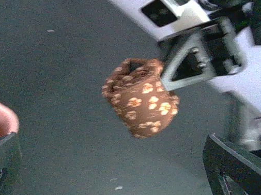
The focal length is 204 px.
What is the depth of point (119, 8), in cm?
71.2
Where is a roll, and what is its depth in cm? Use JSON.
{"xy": [141, 103], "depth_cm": 19.3}
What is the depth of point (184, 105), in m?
0.565
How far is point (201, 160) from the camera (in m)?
0.478
